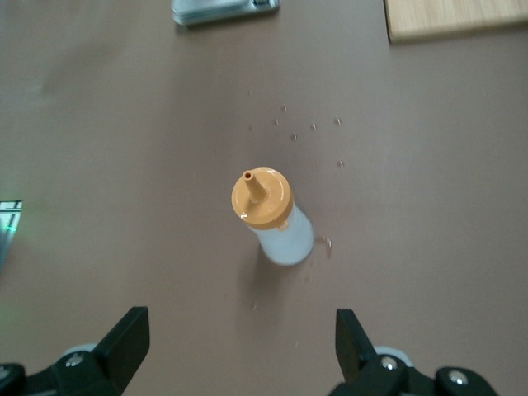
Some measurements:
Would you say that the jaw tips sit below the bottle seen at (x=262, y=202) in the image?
yes
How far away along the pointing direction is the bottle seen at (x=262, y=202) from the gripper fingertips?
0.114 metres
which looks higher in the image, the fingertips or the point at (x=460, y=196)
the point at (x=460, y=196)
